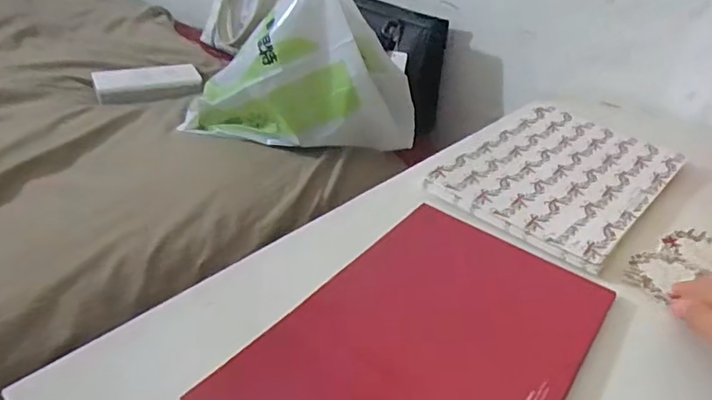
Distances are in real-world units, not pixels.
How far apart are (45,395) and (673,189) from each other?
54.9 centimetres

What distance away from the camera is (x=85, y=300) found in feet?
1.754

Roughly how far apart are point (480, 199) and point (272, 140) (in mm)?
406

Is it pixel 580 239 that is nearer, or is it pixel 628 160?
pixel 580 239

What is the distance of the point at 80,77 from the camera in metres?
0.931

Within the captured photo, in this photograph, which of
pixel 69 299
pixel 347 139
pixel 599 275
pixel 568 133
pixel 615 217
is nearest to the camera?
pixel 599 275

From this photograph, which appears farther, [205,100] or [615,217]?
[205,100]

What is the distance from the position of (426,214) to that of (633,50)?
450 millimetres

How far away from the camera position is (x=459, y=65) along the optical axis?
88.2cm

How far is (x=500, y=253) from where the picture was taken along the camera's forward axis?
440mm

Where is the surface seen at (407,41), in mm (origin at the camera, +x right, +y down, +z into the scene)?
(83, -254, 853)

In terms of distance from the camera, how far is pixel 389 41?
0.873 metres

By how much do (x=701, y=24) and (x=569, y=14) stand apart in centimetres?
17.1

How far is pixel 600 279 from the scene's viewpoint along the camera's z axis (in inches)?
16.22

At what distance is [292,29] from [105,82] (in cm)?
38.9

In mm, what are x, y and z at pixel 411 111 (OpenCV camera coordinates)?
(86, -137, 820)

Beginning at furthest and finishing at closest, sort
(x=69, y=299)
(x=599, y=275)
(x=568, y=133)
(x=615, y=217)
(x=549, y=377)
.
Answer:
(x=568, y=133) > (x=69, y=299) > (x=615, y=217) > (x=599, y=275) > (x=549, y=377)

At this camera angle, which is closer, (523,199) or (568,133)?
(523,199)

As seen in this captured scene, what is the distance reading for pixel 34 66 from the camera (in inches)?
36.73

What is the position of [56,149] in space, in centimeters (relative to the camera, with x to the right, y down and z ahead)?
(-40.8, -6.9, 75.7)

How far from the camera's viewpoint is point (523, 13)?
0.801 meters

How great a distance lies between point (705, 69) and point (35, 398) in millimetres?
767

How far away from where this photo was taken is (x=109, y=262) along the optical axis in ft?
1.911
